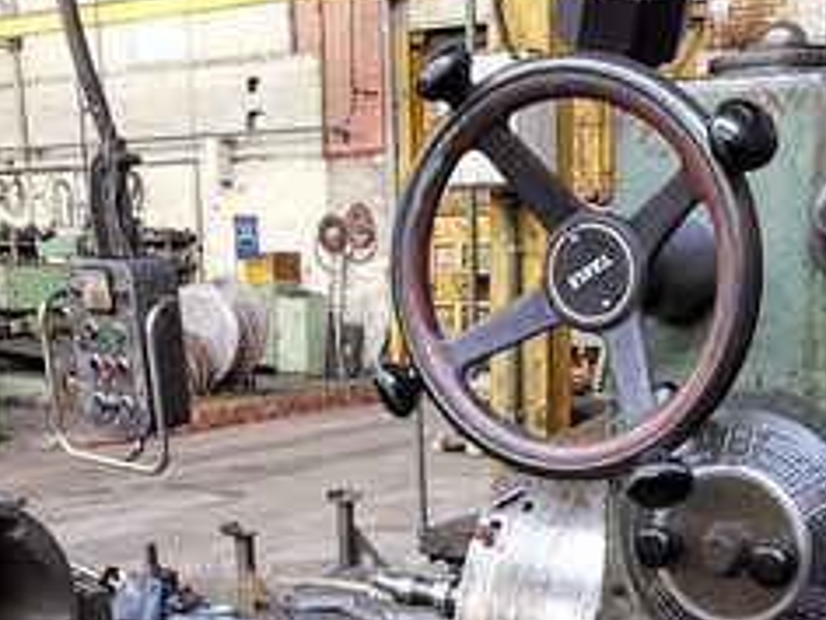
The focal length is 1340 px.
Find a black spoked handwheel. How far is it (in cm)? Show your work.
Position in the image: (586, 257)
Edge pixels: (582, 54), (586, 478)
Span in pixels = √((586 - 582)² + (478 - 54)²) = 424 px
Physical span ≈ 30.9 cm
Distance from the camera = focal length · physical span / span in pixels = 1340 · 30.9 / 424 = 97.7 cm
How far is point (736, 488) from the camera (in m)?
1.026
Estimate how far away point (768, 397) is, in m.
1.068
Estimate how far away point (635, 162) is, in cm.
111.0
